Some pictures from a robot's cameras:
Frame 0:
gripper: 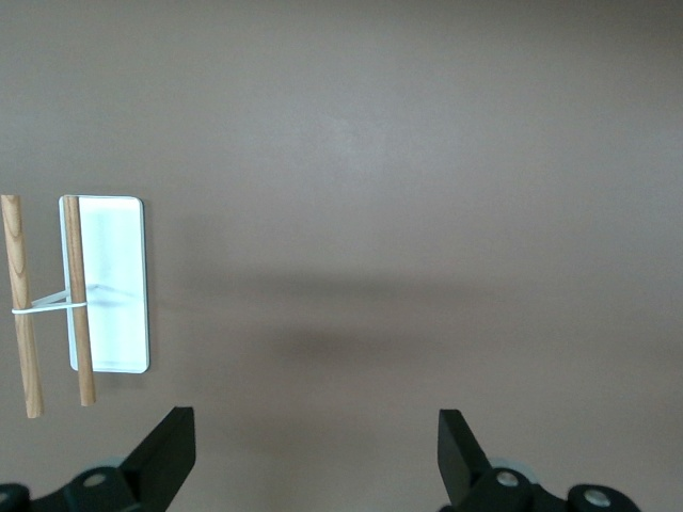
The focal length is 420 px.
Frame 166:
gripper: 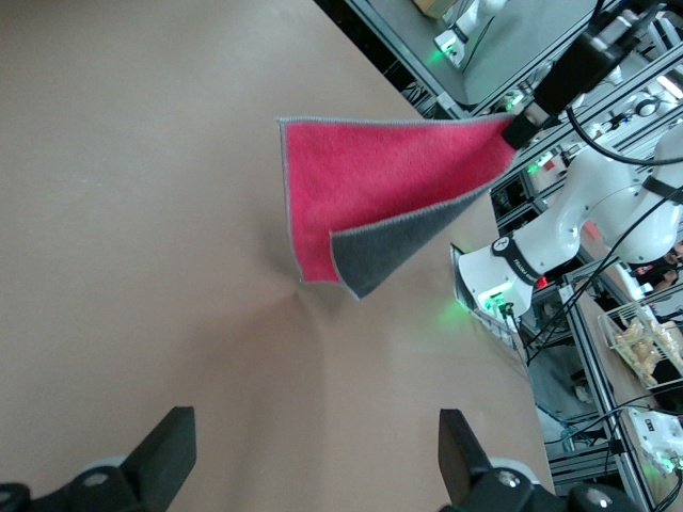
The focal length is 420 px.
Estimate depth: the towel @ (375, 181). Around 41.4 cm
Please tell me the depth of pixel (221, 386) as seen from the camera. Around 41.2 cm
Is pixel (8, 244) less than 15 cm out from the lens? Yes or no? No
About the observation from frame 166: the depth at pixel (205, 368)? Around 40.9 cm
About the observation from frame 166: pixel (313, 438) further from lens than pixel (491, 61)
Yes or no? No
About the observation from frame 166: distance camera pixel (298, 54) Around 95.4 cm
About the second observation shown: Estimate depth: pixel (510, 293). Around 89.0 cm
